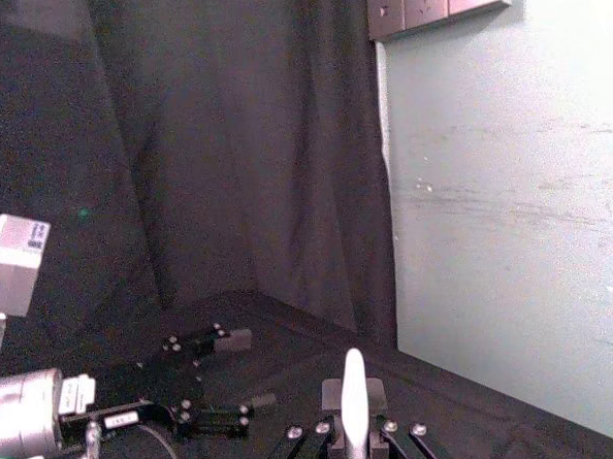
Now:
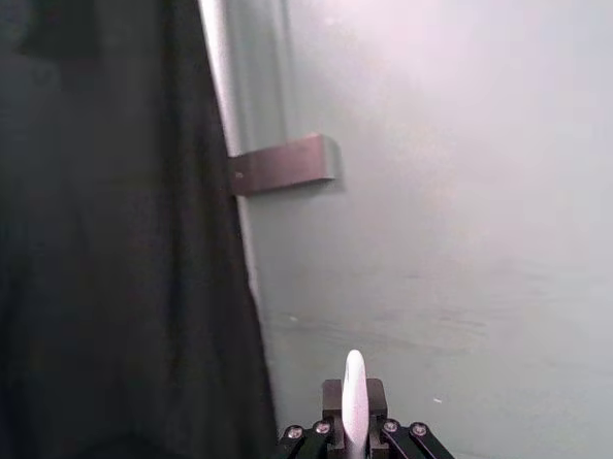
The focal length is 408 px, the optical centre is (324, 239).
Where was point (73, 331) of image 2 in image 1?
[204, 176]
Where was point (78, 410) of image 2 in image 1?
[208, 256]
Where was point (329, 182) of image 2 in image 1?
[502, 9]
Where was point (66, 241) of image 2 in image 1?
[197, 77]
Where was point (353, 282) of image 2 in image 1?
[516, 141]
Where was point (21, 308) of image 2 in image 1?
[156, 144]
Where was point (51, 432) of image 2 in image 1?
[184, 273]
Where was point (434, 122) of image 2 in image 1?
out of view
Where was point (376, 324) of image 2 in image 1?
[539, 194]
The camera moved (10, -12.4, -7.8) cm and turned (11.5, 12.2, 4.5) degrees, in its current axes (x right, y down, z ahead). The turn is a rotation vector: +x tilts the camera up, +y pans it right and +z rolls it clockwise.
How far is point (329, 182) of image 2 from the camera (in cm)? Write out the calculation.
Same point in image 1: (502, 9)
Lens distortion: small
Without the rotation = (502, 9) rotated by (-11.5, -12.2, -4.5) degrees = (383, 109)
Shift in y = 109 − 182 = -73 px
Pixels from centre = 109 − 239 = -130 px
Depth = (focal length × move down − pixels from centre × move ahead) / shift = (408 × (-12.4) − (-130) × (-7.8)) / (-73) = (-5059.2 − 1014) / (-73) = -6073.2 / (-73) = 83.2 cm
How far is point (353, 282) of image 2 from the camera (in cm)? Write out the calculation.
Same point in image 1: (516, 141)
Lens distortion: small
Without the rotation = (516, 141) rotated by (-11.5, -12.2, -4.5) degrees = (410, 219)
Shift in y = 219 − 282 = -63 px
Pixels from centre = 219 − 239 = -20 px
Depth = (focal length × move down − pixels from centre × move ahead) / shift = (408 × (-12.4) − (-20) × (-7.8)) / (-63) = (-5059.2 − 156) / (-63) = -5215.2 / (-63) = 82.8 cm
